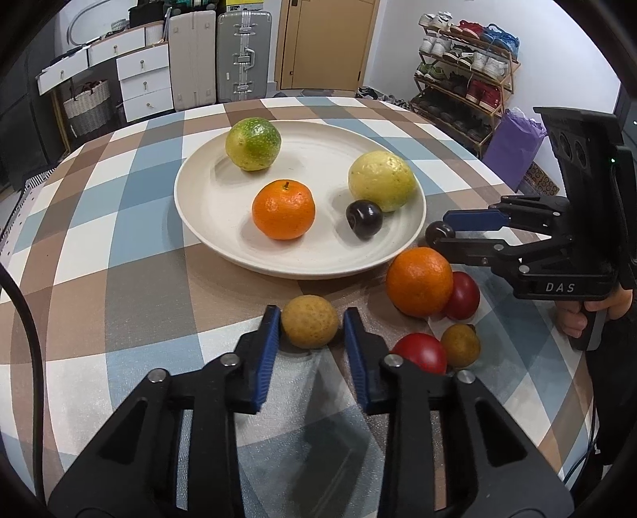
distance from camera to the point at (320, 229)?
19.9 cm.
Of the point at (418, 198) and the point at (277, 160), which one is farther from the camera?
The point at (277, 160).
I'd like to know which is nearer the camera: the point at (281, 171) or the point at (147, 87).
The point at (281, 171).
